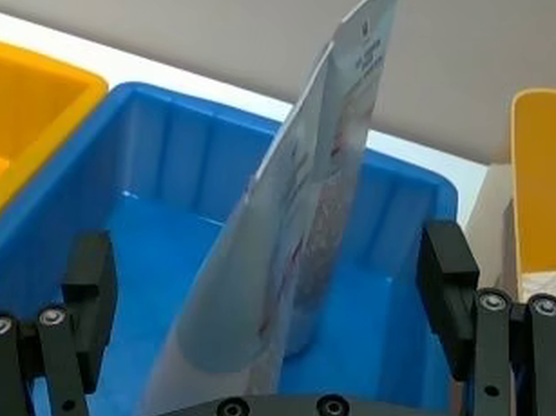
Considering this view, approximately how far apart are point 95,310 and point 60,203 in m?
0.138

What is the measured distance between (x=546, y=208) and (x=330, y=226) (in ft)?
0.547

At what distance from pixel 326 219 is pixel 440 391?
7.3 centimetres

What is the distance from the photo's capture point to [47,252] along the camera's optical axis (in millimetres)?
288

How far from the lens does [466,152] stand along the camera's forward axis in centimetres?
53.1

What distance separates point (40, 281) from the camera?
290 mm

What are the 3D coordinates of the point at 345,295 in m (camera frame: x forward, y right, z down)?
(0.373, 0.034, 0.045)

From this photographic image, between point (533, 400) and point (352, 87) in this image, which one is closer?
point (533, 400)

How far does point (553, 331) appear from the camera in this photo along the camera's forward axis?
6.00 inches

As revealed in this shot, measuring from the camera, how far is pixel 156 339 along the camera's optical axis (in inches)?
12.85

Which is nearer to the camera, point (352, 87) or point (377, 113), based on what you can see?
point (352, 87)

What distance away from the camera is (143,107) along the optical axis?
0.361 meters

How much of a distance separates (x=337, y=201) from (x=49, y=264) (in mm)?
124

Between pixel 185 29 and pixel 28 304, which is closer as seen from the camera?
pixel 28 304

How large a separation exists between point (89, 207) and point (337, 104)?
0.161 m

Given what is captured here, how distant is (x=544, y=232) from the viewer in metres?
0.393

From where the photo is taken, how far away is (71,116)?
1.031 feet

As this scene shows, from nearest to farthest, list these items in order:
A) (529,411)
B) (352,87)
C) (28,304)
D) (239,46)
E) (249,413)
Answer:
(249,413) → (529,411) → (352,87) → (28,304) → (239,46)

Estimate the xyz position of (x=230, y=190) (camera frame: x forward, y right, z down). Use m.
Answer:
(0.380, -0.025, -0.010)

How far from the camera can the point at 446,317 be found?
16.3 cm

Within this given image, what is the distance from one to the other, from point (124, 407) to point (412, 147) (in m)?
0.311

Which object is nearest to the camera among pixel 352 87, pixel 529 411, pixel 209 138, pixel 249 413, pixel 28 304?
pixel 249 413

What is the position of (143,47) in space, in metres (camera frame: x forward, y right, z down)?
(0.548, -0.105, -0.126)
